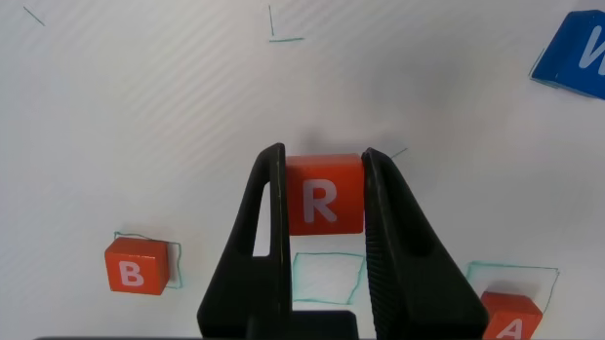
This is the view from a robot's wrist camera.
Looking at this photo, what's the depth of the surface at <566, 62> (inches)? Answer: around 5.3 inches
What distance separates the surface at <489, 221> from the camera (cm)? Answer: around 18.3 centimeters
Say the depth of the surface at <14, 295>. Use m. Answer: around 0.202 meters
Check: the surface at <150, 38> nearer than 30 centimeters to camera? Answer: yes
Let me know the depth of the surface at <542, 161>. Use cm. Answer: around 16.8 centimeters
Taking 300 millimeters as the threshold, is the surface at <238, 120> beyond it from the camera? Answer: no
